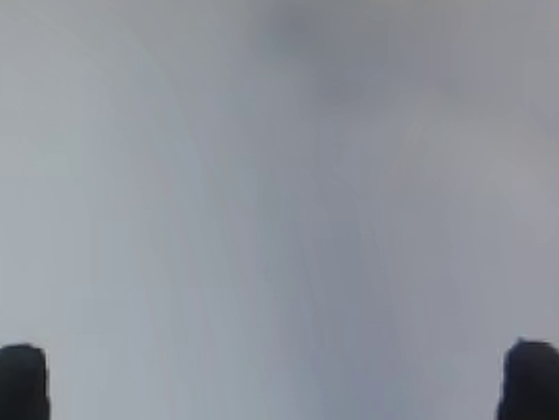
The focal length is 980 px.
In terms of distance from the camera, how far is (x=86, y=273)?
34.4 centimetres

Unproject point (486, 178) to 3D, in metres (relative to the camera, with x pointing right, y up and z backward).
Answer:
(0.077, 0.012, -0.365)

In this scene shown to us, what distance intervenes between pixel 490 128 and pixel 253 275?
4.12 inches

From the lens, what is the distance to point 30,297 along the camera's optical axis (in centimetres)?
34.1

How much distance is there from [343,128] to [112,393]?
4.93 inches

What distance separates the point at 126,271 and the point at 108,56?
3.09 inches

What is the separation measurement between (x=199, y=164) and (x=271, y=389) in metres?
0.083

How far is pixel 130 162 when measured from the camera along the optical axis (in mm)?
350

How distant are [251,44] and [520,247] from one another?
12.4cm

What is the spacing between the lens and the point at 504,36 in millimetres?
372

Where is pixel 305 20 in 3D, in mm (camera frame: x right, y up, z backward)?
(10, 71, -363)

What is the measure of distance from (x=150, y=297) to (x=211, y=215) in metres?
0.036

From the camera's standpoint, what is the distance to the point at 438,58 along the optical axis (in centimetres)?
36.8

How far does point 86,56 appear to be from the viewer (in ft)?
1.155

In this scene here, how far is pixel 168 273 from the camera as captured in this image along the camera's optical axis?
347 millimetres

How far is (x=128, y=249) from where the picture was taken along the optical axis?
34.6 cm

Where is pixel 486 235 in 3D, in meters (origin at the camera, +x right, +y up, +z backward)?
(0.076, -0.009, -0.362)

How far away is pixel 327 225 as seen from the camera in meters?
0.356
